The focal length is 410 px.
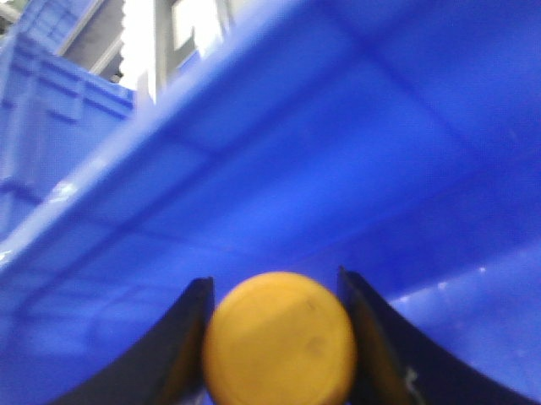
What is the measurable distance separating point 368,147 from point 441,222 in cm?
7.5

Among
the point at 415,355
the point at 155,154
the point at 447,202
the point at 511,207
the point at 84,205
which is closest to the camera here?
the point at 415,355

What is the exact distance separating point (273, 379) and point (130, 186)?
117 millimetres

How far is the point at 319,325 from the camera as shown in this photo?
0.091m

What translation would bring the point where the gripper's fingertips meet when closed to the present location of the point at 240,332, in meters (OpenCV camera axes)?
(-0.008, -0.001, -0.026)

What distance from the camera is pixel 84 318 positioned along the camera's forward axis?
0.290m

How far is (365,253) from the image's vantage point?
0.820ft

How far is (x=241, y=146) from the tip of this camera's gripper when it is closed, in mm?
71

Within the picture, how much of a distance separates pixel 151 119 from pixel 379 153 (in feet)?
0.321

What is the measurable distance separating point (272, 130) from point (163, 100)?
0.137ft

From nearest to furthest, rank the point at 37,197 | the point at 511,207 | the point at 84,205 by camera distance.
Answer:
the point at 84,205 → the point at 511,207 → the point at 37,197

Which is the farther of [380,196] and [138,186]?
[380,196]

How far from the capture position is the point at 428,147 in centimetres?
18.7

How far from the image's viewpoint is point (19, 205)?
1.199ft

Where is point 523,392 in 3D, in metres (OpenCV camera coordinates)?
(0.107, 0.085, 0.178)

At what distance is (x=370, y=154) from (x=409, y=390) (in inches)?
5.17

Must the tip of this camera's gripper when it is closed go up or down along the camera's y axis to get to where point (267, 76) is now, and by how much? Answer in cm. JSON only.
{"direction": "up", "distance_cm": 7.1}

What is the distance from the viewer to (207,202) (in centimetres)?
19.6

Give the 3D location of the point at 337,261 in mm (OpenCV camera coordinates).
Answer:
(40, 43, 260)

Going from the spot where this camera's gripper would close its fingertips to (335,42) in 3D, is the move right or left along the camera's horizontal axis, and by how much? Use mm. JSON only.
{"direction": "right", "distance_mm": 19}

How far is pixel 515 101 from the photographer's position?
169mm

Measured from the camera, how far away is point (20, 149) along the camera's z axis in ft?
1.268

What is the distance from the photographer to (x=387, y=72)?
0.475 ft

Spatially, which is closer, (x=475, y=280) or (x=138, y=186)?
(x=138, y=186)

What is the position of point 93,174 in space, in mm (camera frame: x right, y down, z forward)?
(-74, -8, 172)

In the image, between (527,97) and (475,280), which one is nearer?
(527,97)

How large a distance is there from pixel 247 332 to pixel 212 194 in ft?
0.349
